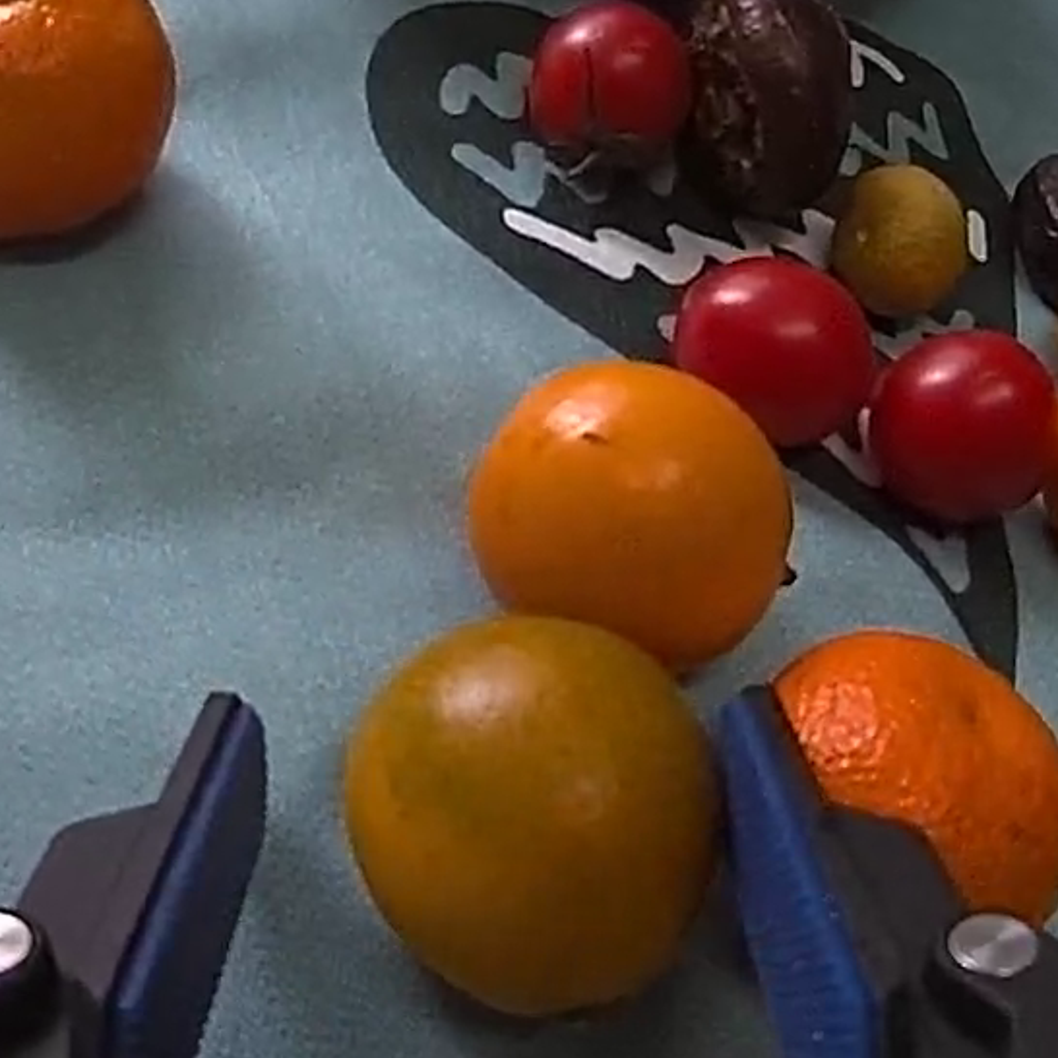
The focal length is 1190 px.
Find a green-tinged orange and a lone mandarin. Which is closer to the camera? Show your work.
Green-tinged orange: pixel (528, 814), depth ≈ 10.2 cm
Lone mandarin: pixel (24, 88), depth ≈ 14.7 cm
Depths: 10.2 < 14.7
Closer to the camera: green-tinged orange
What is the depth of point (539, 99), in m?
0.203
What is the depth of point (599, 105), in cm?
19.6
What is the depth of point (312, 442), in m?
0.160
